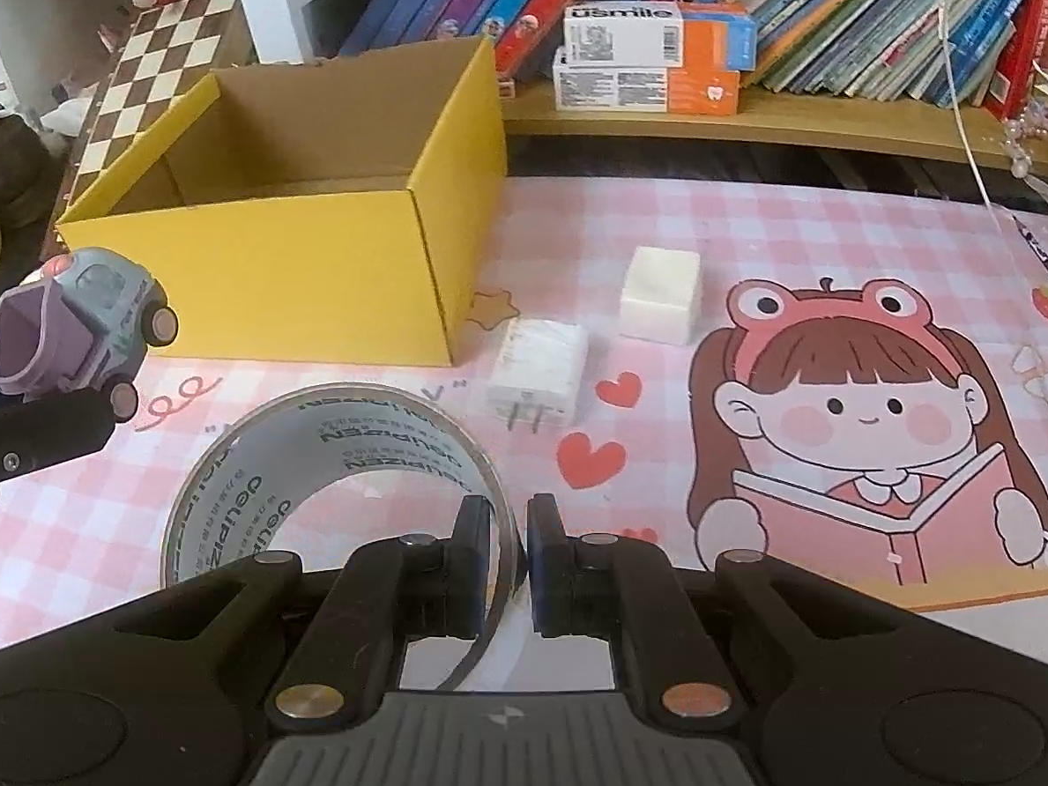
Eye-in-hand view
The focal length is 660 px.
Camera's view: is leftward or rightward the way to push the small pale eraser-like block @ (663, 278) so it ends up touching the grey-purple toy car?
leftward
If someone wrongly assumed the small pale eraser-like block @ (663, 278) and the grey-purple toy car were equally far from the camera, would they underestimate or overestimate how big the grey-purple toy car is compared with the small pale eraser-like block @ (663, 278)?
overestimate
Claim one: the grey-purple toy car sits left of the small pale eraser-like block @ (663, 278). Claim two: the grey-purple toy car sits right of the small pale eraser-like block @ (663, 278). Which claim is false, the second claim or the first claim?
the second claim
